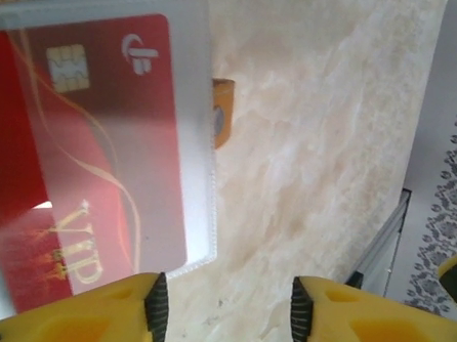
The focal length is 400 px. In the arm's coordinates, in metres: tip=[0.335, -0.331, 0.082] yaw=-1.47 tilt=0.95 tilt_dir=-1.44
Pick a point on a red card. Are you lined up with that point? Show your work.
Red card: at (80, 154)
Going straight down, the gripper lands at: (105, 225)
Error right in the picture: about -0.004 m
Error up in the picture: about 0.023 m
Picture right, in the arm's axes = (cos(yaw), sin(yaw)) = (cos(-1.47), sin(-1.47)) = (0.101, -0.995)
Picture up, in the arm's axes = (-sin(yaw), cos(yaw)) = (0.995, 0.101)
Move = error right * picture right + error up * picture up = -0.004 * (0.101, -0.995) + 0.023 * (0.995, 0.101) = (0.022, 0.006) m
Target = tip + move = (0.335, -0.331) + (0.022, 0.006) = (0.357, -0.325) m
Distance to move = sqrt(0.022^2 + 0.006^2) = 0.023 m
Lined up (within 0.02 m)? 0.023 >= 0.02, so no
